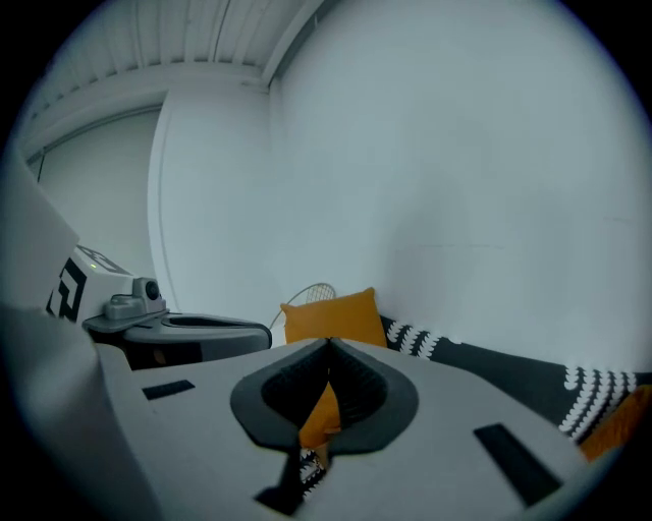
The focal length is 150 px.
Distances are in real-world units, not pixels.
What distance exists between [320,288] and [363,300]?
425mm

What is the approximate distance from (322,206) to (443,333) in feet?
2.602

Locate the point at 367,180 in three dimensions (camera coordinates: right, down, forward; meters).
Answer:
(0.164, -0.337, 0.580)

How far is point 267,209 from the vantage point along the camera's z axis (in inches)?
49.00

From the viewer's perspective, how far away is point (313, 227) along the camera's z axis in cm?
91.4

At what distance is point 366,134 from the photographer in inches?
20.77

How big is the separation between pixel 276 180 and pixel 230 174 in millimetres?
399

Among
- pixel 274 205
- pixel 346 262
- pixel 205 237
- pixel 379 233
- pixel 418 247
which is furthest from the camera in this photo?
pixel 274 205

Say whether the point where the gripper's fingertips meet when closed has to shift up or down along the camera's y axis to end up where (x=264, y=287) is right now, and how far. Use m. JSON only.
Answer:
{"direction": "down", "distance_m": 0.169}

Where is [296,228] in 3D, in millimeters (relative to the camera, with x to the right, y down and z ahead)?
(-214, -241, 1066)

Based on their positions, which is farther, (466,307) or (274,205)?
(274,205)

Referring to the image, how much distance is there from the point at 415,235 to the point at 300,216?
75.7 cm

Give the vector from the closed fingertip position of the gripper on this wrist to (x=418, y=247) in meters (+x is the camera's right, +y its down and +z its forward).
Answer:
(0.306, -0.101, 0.357)

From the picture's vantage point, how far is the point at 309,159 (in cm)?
84.1

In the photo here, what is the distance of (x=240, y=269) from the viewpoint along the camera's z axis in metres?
1.178

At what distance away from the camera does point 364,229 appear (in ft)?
2.093

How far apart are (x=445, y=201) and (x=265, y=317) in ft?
4.889

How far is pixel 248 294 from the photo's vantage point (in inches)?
48.22

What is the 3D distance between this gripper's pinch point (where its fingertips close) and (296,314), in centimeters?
44.0

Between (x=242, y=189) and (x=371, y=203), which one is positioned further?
(x=242, y=189)

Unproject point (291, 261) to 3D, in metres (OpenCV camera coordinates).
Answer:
(-0.275, -0.011, 1.183)

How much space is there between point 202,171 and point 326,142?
1009 millimetres

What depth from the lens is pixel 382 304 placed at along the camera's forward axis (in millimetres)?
604

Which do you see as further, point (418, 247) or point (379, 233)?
point (379, 233)

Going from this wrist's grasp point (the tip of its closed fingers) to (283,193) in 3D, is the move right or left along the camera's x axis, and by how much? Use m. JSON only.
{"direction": "left", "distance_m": 0.347}

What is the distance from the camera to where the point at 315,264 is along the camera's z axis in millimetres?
941

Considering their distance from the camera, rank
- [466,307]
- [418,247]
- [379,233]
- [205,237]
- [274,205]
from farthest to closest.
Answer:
[274,205] → [205,237] → [379,233] → [418,247] → [466,307]
